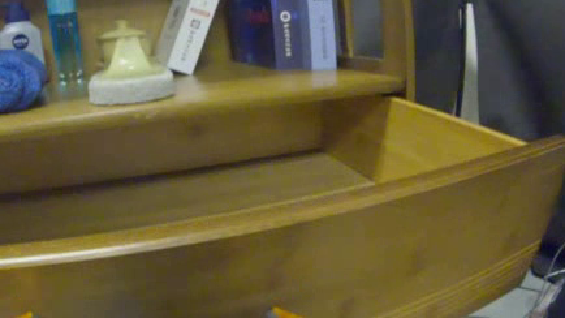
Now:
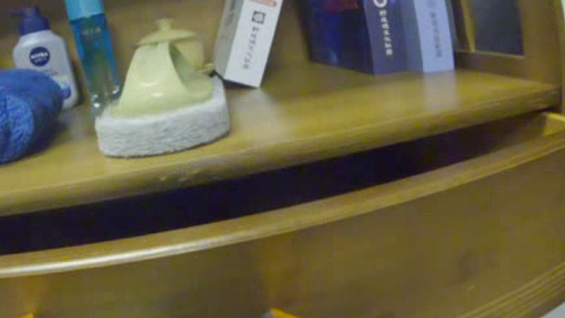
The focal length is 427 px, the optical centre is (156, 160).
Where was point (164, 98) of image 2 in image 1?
[136, 70]
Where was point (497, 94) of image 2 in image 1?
[361, 84]
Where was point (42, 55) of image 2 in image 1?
[22, 41]
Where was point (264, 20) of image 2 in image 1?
[200, 26]
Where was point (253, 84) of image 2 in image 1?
[187, 71]
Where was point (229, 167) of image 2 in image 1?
[178, 111]
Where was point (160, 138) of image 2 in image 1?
[134, 93]
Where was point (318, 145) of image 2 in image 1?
[229, 102]
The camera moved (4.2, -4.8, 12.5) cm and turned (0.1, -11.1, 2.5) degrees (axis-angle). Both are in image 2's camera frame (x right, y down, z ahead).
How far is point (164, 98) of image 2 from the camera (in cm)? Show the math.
Match in image 1: (136, 70)
Lens distortion: too large to triangulate
Depth by eye ~ 21.3 cm
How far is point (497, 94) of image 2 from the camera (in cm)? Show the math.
Match in image 1: (361, 84)
Lens distortion: too large to triangulate
Depth by eye ~ 20.0 cm
